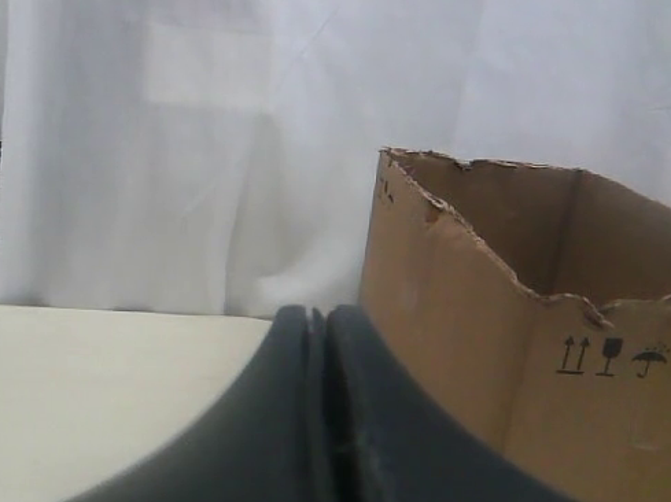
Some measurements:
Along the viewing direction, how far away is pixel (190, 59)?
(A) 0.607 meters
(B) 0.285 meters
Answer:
A
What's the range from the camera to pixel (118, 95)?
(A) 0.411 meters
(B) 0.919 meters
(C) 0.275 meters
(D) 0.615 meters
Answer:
D
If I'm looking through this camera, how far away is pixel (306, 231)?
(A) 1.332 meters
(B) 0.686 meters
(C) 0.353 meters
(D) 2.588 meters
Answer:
B
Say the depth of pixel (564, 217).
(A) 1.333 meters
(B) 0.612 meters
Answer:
B
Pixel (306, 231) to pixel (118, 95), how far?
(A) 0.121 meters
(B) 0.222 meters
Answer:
B
